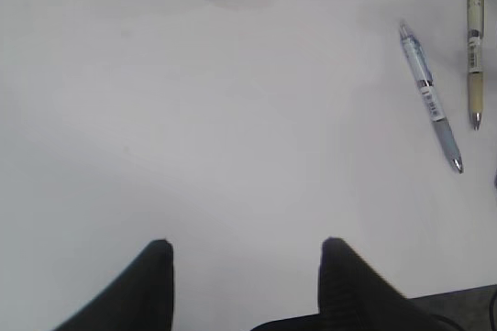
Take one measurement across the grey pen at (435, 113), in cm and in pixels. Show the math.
True size ≈ 15.2 cm
Endpoints: (403, 22), (456, 170)
Size in pixels = √((456 - 403)² + (170 - 22)²) = 157 px
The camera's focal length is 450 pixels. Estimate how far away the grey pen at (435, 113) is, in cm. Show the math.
Distance = focal length × true size / size in pixels = 450 × 15.2 / 157 = 43.6 cm
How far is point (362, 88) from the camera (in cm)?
42.8
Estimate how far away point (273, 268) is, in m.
0.410
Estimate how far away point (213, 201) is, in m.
0.401
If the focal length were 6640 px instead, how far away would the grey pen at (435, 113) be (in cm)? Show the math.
Distance = focal length × true size / size in pixels = 6640 × 15.2 / 157 = 642.9 cm
